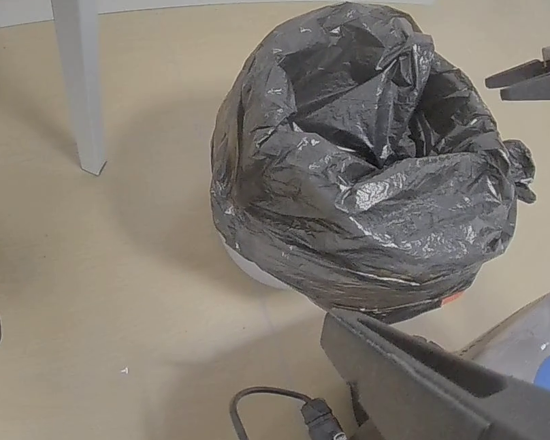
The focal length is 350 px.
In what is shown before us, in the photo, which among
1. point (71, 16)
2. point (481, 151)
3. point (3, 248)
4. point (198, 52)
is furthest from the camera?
point (198, 52)

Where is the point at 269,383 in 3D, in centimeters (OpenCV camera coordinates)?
(0.2, 18.7, 40.5)

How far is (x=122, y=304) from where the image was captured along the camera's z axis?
14.48 inches

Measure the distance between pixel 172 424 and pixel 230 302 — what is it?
14.9 cm

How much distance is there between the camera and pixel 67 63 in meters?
0.224

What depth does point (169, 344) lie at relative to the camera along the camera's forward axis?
1.230 ft

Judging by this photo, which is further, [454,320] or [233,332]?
[454,320]

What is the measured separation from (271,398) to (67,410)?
0.723 ft

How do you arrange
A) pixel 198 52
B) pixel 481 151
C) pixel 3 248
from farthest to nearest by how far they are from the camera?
pixel 198 52
pixel 3 248
pixel 481 151

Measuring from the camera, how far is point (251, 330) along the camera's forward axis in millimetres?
417

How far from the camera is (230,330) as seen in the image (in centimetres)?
40.7

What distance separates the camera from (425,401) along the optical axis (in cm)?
6.7

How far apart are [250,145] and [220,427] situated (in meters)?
0.313

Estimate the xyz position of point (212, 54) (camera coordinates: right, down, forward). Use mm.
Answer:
(-94, -272, 538)

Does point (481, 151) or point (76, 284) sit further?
point (76, 284)

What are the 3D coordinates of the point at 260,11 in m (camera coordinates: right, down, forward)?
(-0.010, -0.400, 0.622)

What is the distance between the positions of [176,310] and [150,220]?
11.1 cm

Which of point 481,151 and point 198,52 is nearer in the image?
point 481,151

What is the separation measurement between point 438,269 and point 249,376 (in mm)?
252

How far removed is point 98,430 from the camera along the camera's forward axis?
0.318 m

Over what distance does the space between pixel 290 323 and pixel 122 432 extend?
0.732 feet

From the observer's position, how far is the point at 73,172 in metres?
0.388

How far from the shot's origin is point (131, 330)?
14.32 inches
